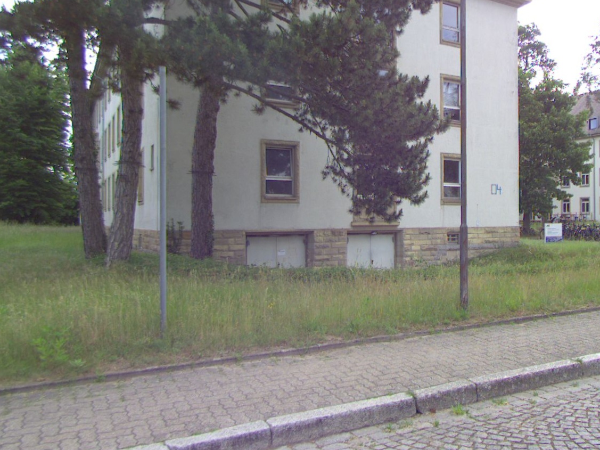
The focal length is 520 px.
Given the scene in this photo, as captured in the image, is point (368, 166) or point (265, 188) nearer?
point (368, 166)

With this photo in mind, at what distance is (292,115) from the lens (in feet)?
58.0

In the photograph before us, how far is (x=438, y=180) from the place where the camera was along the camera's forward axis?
75.2 feet

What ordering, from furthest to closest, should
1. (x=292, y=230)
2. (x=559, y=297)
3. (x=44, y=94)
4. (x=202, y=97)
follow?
1. (x=44, y=94)
2. (x=292, y=230)
3. (x=202, y=97)
4. (x=559, y=297)

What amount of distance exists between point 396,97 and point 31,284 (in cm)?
734

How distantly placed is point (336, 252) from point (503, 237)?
9.20 meters

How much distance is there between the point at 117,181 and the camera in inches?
506

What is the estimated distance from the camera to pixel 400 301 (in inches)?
301

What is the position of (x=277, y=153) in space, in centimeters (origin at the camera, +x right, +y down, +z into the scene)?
(-96, -305, 2348)

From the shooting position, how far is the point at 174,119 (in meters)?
18.3

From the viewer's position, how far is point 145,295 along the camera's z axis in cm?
658

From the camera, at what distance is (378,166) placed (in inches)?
528

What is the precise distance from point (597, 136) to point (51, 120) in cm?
6092

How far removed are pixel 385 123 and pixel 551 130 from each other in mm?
29775

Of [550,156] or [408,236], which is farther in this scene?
[550,156]

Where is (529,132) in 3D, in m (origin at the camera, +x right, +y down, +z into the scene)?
(16.37, -6.31, 35.51)

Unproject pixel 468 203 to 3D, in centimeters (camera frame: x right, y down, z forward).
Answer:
(784, -94, 2369)

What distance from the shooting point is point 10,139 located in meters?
47.9

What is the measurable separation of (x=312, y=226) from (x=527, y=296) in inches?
503

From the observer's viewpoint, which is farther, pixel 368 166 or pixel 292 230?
pixel 292 230

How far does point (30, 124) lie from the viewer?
46.4 metres

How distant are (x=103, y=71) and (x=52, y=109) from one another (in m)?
43.4

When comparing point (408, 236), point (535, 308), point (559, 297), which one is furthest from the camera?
point (408, 236)
